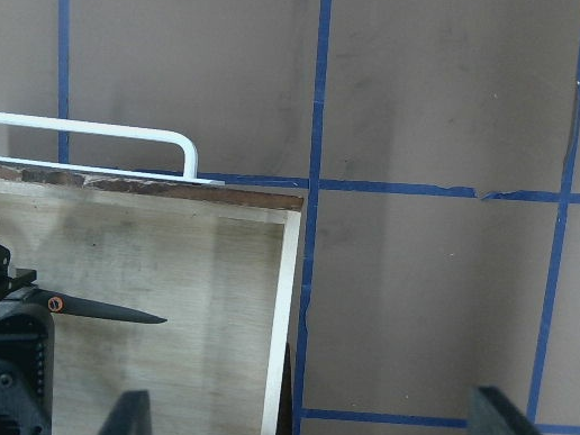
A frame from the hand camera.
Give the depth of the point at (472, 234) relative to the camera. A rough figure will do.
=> Roughly 0.51 m
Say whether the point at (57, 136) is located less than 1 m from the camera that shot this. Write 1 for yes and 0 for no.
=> 1
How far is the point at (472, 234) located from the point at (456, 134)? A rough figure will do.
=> Roughly 0.10 m
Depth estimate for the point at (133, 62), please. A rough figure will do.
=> Roughly 0.48 m
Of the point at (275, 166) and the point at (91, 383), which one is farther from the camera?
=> The point at (275, 166)
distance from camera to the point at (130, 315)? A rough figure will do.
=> Roughly 0.39 m
